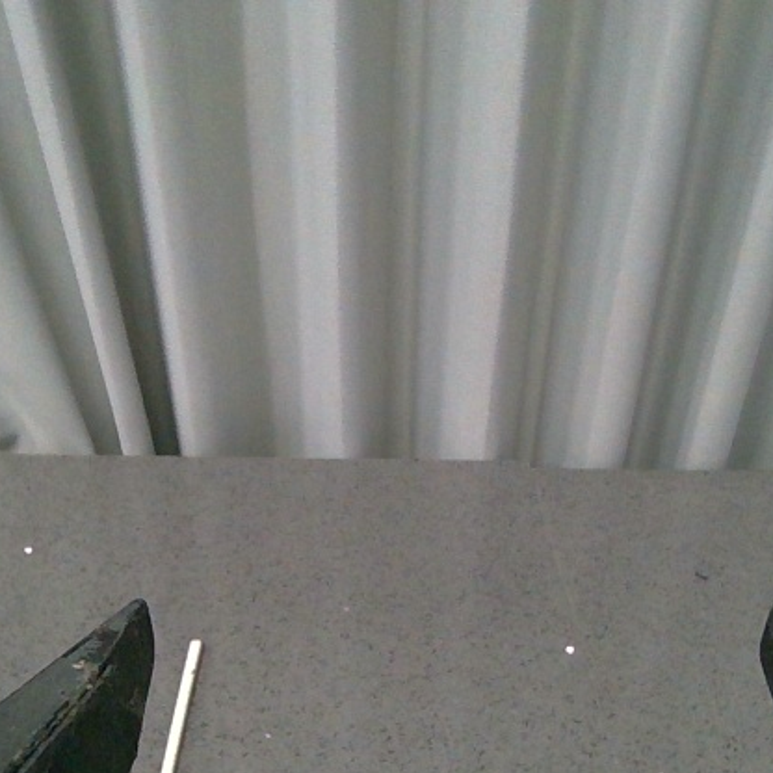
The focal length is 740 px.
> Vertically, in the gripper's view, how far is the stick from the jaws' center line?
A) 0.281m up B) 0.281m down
B)
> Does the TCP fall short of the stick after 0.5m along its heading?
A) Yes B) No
B)
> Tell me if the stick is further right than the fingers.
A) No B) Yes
A)
